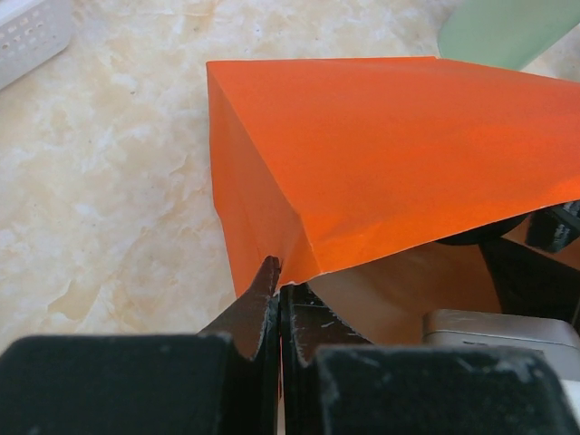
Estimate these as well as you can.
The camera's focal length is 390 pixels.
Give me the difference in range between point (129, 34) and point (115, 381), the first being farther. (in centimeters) 36.4 cm
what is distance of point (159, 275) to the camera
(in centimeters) 33.7 cm
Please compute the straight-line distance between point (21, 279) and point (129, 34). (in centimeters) 25.8 cm
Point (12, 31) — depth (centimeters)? 28.1 cm
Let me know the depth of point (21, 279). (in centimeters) 31.3 cm
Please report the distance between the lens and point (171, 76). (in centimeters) 39.1 cm
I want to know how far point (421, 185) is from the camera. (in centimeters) 13.6 cm
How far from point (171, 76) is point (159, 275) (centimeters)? 20.0 cm
